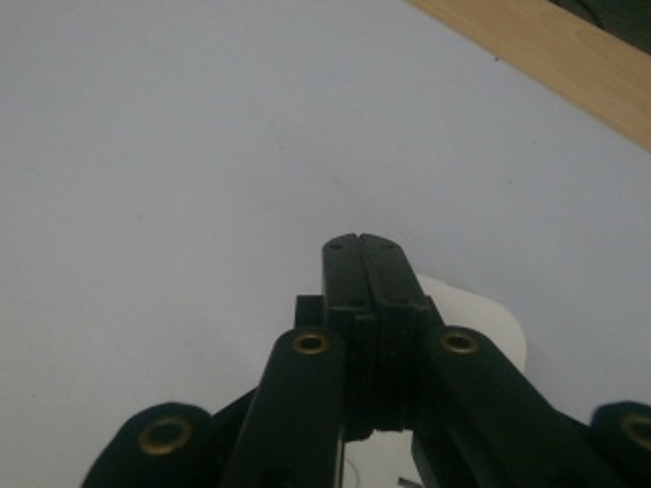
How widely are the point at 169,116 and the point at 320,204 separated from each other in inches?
3.86

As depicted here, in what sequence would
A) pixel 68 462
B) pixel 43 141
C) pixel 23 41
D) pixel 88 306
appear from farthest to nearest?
pixel 23 41, pixel 43 141, pixel 88 306, pixel 68 462

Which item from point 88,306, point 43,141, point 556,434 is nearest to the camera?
point 556,434

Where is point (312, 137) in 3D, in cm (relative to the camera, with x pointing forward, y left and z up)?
(23.3, 0.7, 5.6)

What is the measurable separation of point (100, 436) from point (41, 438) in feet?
0.073

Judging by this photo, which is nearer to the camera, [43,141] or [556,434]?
[556,434]

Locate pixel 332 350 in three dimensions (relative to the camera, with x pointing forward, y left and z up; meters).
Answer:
(0.064, -0.001, -0.016)

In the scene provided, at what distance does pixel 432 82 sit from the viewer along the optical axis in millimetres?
255

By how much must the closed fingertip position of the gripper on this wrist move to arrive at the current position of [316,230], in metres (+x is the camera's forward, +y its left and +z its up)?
(0.094, 0.009, 0.015)

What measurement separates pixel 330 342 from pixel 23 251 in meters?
0.191

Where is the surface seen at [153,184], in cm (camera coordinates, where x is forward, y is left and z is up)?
(21.6, 8.5, 3.0)

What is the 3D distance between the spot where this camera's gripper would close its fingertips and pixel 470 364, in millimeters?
55

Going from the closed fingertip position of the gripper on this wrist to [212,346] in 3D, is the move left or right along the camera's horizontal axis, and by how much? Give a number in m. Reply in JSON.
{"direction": "left", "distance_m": 0.051}

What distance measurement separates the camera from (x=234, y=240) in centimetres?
20.3

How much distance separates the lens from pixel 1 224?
0.662 ft

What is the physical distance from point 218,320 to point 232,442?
0.134 metres

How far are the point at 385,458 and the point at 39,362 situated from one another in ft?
0.463

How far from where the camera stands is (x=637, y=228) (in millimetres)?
215

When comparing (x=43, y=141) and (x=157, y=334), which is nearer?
(x=157, y=334)

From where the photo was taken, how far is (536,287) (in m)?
0.198

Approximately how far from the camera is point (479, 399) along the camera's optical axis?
5.4 cm

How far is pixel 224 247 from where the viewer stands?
20.1cm

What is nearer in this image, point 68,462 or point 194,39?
point 68,462

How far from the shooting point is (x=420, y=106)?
0.246 metres

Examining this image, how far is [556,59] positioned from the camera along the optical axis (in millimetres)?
285

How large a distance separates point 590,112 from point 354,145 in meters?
0.145

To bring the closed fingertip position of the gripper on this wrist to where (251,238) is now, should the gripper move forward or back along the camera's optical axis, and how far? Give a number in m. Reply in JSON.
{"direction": "forward", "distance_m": 0.091}
